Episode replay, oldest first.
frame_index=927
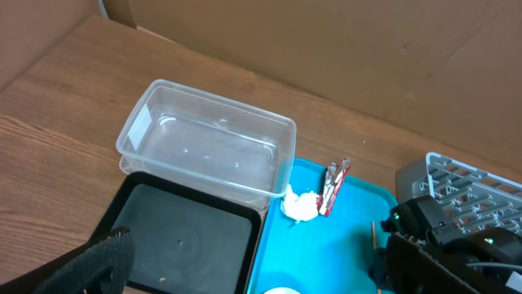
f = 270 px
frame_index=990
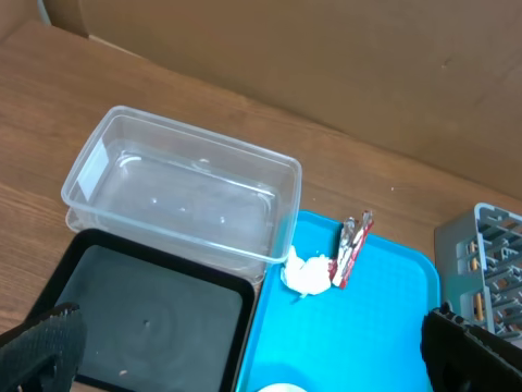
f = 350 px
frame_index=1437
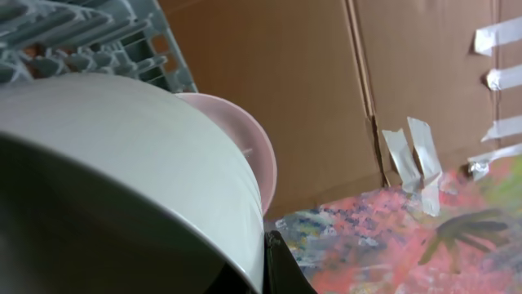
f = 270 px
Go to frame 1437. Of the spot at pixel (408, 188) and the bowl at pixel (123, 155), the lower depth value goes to the bowl at pixel (123, 155).
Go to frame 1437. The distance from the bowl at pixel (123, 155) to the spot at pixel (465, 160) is 0.881 meters.
